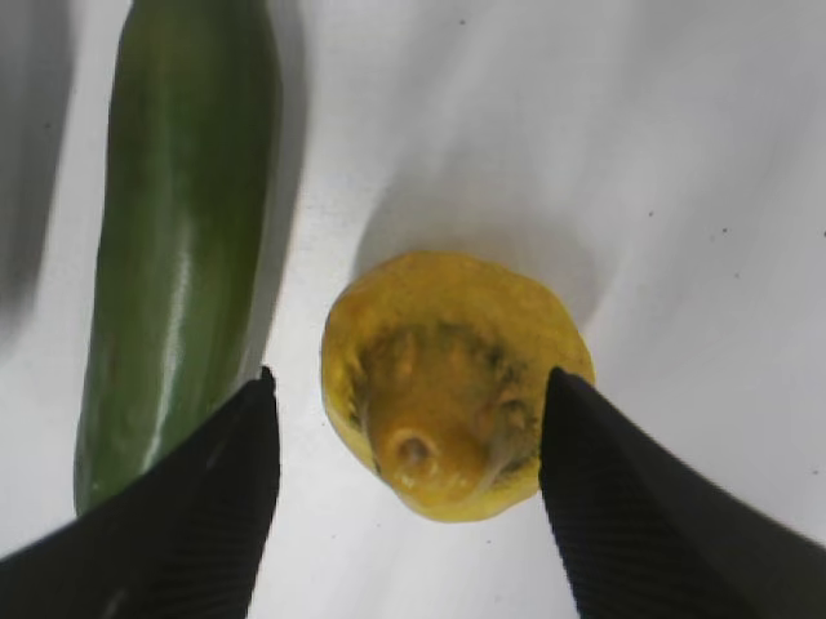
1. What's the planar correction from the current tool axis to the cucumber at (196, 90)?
left 1.8 inches / up 2.1 inches
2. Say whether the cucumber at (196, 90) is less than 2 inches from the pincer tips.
no
